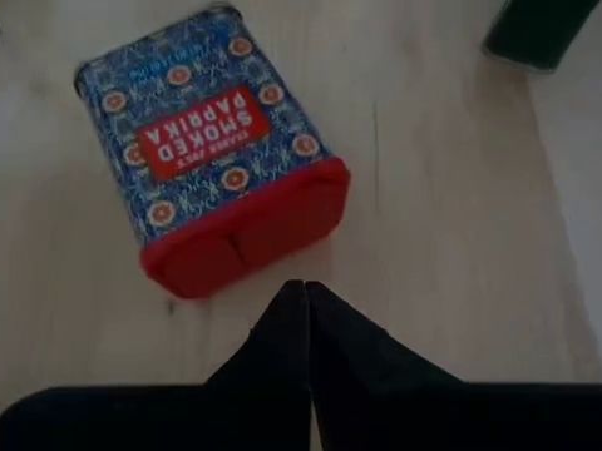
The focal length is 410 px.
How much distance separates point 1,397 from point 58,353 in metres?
0.024

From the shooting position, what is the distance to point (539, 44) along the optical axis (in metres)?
0.174

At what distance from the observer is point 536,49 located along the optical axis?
6.96 inches

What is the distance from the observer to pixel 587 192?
6.29 inches

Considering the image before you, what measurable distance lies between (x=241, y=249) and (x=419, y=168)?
82 mm

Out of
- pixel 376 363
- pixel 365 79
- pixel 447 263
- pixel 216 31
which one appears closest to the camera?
pixel 376 363

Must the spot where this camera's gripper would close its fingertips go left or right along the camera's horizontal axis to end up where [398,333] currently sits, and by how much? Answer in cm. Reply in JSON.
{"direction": "right", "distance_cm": 3.1}

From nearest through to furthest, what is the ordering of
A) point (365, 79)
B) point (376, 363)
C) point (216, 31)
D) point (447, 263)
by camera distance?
1. point (376, 363)
2. point (216, 31)
3. point (447, 263)
4. point (365, 79)

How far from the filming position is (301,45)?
192mm

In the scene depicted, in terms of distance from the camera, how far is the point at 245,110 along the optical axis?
0.390 feet

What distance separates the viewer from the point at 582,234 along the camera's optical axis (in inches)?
6.04

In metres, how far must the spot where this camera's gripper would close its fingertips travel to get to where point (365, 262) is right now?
0.048

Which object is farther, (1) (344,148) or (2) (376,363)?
(1) (344,148)

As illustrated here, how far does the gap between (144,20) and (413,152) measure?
15.1 cm

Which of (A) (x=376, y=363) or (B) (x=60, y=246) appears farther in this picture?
(B) (x=60, y=246)

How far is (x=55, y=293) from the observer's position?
151mm

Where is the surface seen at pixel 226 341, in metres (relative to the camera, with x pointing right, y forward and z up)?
(-0.027, 0.143, -0.041)

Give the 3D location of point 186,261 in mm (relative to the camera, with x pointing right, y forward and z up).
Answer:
(-33, 116, -10)

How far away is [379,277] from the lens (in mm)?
150

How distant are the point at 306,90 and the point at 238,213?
95mm

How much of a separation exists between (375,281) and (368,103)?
79 mm

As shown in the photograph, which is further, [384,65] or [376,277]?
[384,65]

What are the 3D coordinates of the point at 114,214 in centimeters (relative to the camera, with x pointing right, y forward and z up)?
(-7.7, 16.3, 0.4)

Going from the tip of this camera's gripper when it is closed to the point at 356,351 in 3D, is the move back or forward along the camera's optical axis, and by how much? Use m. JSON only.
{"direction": "back", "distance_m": 0.042}

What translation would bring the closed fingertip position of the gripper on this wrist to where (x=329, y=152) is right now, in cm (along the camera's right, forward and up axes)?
(0.6, 0.5, 4.1)

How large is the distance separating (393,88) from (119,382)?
16.2 centimetres

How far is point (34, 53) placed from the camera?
199 millimetres
